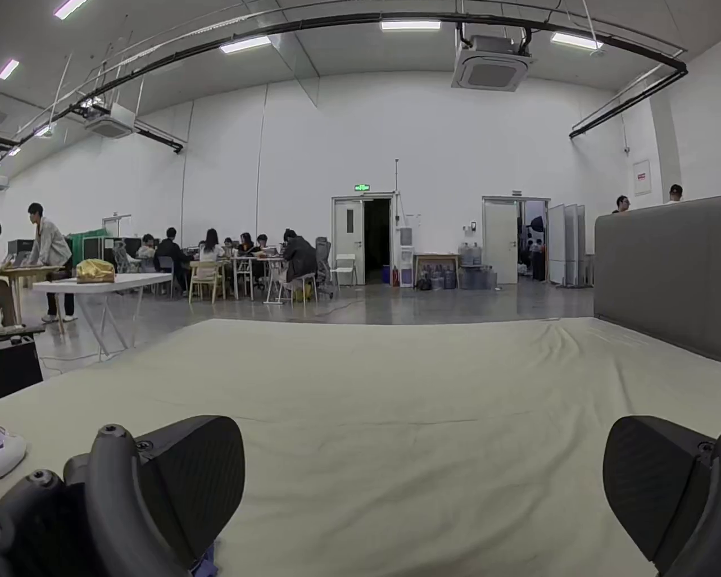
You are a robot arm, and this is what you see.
depth reading for the spot at column 427, row 100 (meters) = 6.66
measured depth of the spot at column 385, row 335 (meters) = 1.31
the spot at column 353, row 314 camera depth (meters) = 4.36
sensor-to-spot at column 388, row 149 distance (meters) = 6.97
lens-to-spot at column 266, row 445 distance (meters) = 0.54
farther from lens, the spot at column 171, row 186 or the spot at column 290, row 317 = spot at column 171, row 186
